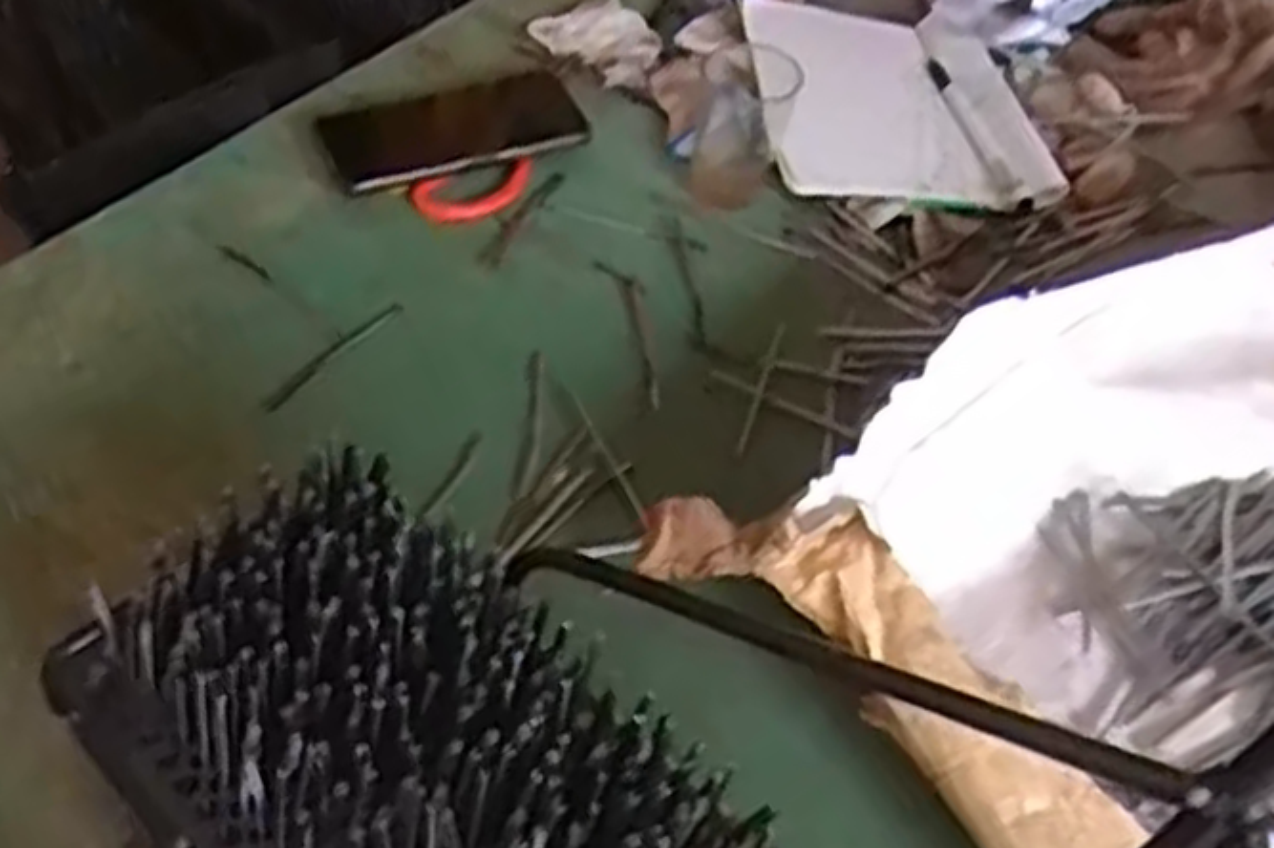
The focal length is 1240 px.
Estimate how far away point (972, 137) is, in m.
0.774
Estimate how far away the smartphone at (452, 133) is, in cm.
77.9
